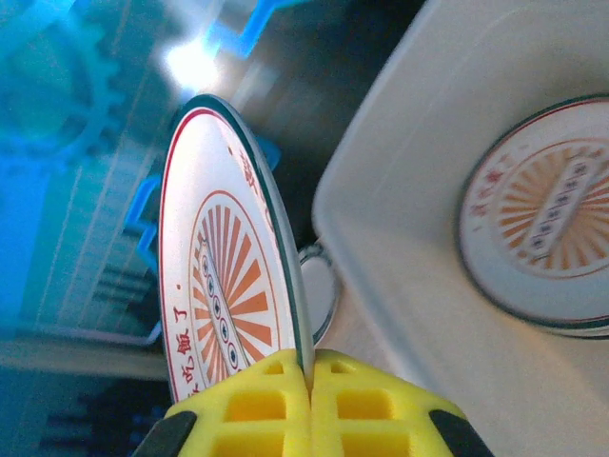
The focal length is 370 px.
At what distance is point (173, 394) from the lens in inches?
8.74

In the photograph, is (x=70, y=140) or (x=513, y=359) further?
(x=70, y=140)

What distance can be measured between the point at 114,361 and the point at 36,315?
8.09 inches

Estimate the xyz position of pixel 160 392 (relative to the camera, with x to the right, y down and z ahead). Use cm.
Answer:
(-34.8, 38.3, 88.3)

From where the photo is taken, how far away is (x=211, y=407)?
0.212ft

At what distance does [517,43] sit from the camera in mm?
276

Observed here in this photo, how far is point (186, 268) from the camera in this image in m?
0.21

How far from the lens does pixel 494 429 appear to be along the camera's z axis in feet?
0.64

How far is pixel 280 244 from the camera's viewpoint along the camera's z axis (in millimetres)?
89

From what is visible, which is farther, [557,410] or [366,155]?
[366,155]

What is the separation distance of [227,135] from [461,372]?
0.19m

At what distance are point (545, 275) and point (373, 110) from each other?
18.5 centimetres

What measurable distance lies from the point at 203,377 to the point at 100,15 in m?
0.37

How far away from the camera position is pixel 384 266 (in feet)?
0.94

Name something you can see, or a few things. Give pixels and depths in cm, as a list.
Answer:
- flat sunburst plate (538,238): 29.6 cm

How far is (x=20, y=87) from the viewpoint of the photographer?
40.6cm

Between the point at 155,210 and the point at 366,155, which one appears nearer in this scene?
the point at 366,155

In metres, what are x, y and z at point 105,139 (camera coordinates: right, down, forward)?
(-0.253, -0.117, 0.467)
